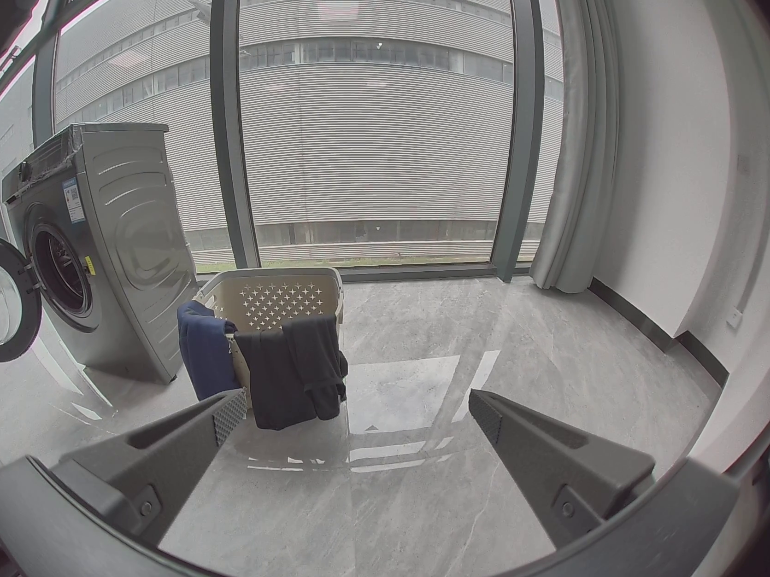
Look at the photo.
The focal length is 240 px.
Prompt: Does the black garment at <312, 337> fit in 4 centimeters of space side to side? Answer yes or no.
Response: No.

Prompt: How far from the camera would you say the black garment at <312, 337> is (centimetres)? Number only.
Response: 46.1

Prompt: Depth reading at the beige laundry basket at <260, 298> (centimetres)? Number only.
Response: 73.3

